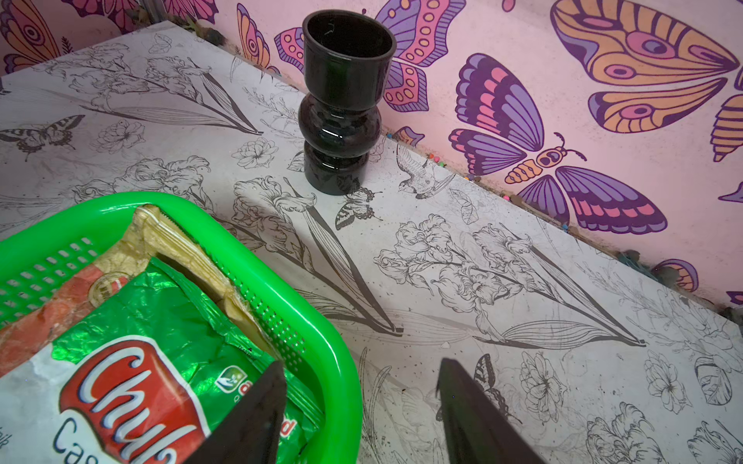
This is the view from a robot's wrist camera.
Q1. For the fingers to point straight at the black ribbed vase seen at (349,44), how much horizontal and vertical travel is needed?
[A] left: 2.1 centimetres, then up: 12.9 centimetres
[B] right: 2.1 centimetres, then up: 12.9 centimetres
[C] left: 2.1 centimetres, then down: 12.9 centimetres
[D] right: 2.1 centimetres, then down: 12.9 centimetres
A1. A

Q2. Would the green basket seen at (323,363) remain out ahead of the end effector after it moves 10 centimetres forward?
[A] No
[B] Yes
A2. A

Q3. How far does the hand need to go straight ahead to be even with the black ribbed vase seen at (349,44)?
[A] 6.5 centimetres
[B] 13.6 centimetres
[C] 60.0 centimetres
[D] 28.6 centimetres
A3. D

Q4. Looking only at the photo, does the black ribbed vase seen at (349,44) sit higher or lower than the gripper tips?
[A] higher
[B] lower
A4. A

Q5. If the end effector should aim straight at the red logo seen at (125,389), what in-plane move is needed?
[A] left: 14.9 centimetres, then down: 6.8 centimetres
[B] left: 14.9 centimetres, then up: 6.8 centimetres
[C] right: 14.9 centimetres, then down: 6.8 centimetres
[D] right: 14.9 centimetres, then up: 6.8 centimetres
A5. A

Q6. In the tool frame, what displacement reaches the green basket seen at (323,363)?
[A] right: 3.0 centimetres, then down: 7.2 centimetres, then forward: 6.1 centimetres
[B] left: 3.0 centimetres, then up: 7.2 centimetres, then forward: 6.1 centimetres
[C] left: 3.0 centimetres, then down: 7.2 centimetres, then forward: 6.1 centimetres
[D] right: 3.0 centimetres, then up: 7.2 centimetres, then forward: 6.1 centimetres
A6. C

